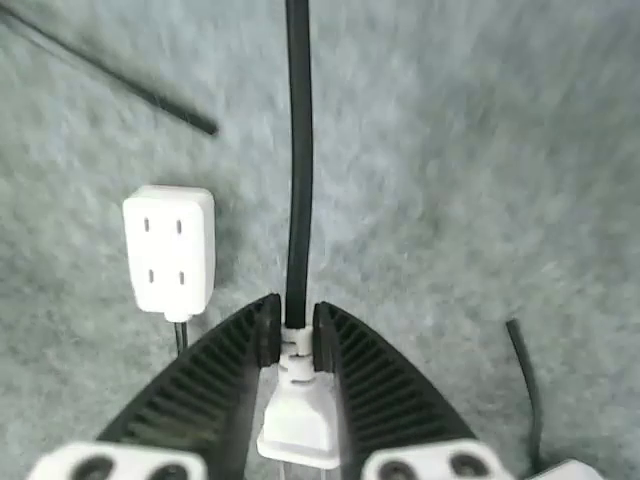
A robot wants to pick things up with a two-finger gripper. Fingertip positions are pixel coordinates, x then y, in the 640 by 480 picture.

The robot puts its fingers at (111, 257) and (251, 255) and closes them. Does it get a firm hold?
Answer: Yes

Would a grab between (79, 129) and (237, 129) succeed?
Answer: No

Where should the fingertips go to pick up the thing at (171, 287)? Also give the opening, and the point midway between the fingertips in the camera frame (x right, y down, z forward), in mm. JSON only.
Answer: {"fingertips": [[118, 254], [242, 258]], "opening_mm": 52, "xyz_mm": [-63, 7, 191]}

